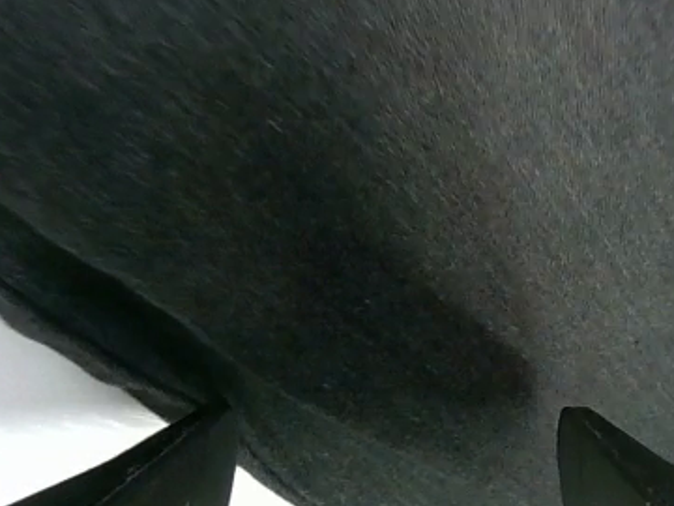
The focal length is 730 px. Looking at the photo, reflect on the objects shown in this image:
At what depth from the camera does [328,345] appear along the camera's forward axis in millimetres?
146

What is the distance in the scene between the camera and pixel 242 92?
12.1 centimetres

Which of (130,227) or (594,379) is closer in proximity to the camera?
(130,227)

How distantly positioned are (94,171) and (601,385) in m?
0.127

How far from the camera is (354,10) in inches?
4.71

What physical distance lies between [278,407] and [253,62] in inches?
2.66

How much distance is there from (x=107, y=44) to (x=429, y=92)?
5.1cm

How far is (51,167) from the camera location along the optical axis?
117 millimetres

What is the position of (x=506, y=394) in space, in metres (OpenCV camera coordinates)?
(0.040, 0.033, 0.166)

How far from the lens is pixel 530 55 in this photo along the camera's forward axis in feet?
0.429

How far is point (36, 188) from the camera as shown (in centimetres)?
11.8

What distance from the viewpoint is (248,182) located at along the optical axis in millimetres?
128

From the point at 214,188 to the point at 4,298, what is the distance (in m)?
0.039

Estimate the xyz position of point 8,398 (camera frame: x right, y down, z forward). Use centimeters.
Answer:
(-6.1, 2.7, 14.1)

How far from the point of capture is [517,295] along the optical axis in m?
0.154

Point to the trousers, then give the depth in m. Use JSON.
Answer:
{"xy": [568, 162], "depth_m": 0.143}

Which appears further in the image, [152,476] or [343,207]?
[343,207]

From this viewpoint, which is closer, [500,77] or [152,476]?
[152,476]
